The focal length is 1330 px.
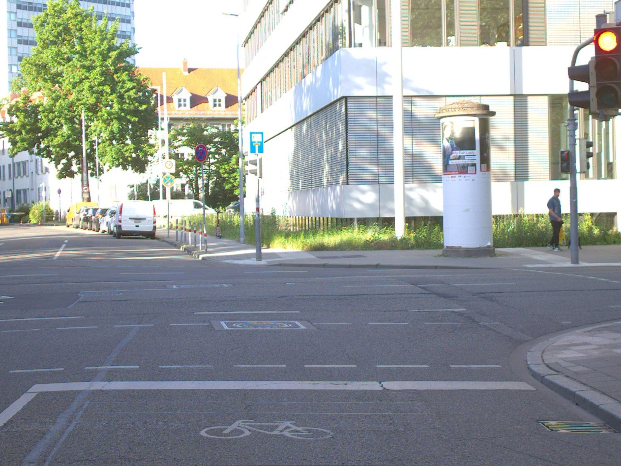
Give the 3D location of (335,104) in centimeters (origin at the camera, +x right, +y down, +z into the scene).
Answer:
(99, -499, 5190)

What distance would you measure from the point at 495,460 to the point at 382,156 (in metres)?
39.1

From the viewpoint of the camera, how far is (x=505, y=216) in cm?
4197

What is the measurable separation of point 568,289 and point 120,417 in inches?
562

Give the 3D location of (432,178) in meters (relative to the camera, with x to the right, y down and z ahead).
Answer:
(4.37, -1.95, 47.39)

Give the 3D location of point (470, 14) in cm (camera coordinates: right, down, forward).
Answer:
(572, -776, 4753)

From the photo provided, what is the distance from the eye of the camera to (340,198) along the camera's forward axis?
1997 inches

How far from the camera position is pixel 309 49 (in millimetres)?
61719

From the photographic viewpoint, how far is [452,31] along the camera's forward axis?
5197 cm

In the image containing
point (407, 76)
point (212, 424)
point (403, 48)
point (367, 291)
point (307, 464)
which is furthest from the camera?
point (403, 48)

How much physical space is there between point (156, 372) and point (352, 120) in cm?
3642

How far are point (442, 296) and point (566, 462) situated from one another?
13243mm

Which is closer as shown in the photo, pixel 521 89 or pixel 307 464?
pixel 307 464

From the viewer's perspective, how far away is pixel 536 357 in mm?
13864

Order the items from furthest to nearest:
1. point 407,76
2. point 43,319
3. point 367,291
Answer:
point 407,76 → point 367,291 → point 43,319

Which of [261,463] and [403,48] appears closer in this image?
[261,463]

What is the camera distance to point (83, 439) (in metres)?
8.77

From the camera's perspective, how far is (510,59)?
47.5 metres

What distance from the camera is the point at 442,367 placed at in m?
12.9

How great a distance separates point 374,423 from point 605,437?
1640 mm

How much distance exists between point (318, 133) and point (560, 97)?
1398 cm

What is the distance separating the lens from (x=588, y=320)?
1769cm

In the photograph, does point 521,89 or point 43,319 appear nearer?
point 43,319
